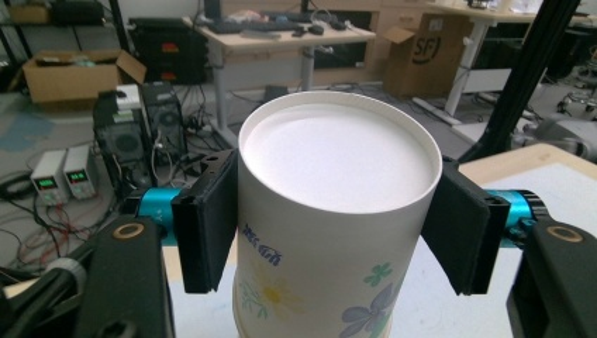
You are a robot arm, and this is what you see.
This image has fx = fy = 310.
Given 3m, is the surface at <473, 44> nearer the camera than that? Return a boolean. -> True
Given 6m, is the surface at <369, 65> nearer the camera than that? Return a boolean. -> True
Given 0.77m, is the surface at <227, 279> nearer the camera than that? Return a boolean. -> True
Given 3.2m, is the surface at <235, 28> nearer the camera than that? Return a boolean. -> True
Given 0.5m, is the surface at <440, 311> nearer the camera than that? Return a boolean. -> True
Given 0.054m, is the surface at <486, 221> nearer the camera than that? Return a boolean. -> False
